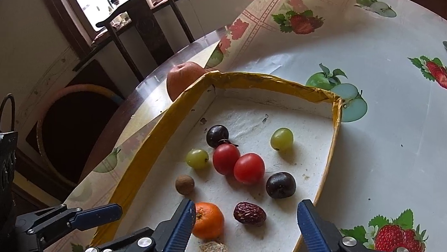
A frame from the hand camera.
1. If you measured the red date seen at (249, 213) with a tape, what would you get along its longest side? Use meters.
0.030
2. Measure the straight-line distance from the round counter seen at (401, 139) to the mandarin seen at (207, 219). Use meters.
0.222
3. Compute the depth of the mandarin seen at (207, 219) in camera coordinates. Use meters.
0.162
